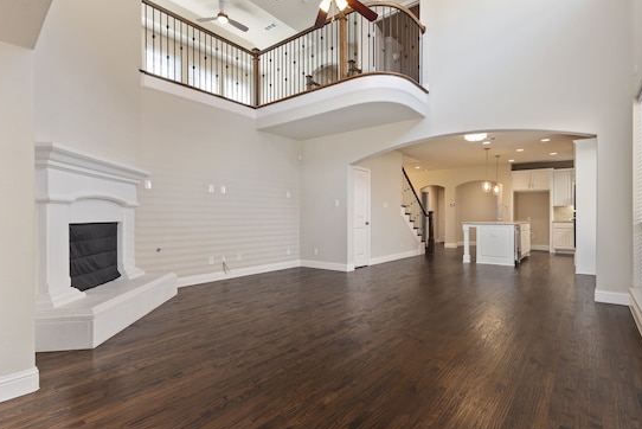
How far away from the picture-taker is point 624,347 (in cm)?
266

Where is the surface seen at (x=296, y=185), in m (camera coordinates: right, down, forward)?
(-0.50, -0.64, 7.42)

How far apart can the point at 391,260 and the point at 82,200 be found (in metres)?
6.30

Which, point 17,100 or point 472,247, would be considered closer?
point 17,100

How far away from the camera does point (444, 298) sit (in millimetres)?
4394

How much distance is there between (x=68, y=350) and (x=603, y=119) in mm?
6378

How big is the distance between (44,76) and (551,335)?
17.1 ft

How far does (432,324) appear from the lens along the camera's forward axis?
3.35 m

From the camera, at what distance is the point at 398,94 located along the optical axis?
492cm

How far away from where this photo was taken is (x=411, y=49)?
6.85 m

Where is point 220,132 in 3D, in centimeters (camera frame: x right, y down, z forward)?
(-174, -146, 606)

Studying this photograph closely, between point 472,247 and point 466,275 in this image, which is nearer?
point 466,275

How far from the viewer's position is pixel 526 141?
283 inches

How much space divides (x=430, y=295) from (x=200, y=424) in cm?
347

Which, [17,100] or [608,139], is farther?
[608,139]

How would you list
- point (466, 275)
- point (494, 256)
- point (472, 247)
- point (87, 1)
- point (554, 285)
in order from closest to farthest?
point (87, 1), point (554, 285), point (466, 275), point (494, 256), point (472, 247)

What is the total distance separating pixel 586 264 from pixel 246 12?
368 inches

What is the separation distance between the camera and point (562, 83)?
4420 mm

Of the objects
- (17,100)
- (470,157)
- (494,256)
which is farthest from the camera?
(470,157)

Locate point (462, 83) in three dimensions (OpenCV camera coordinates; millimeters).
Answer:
(2281, -2095, 5205)

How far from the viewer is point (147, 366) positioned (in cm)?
260

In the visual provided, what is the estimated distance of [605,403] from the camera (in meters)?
1.86

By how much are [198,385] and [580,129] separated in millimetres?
5264
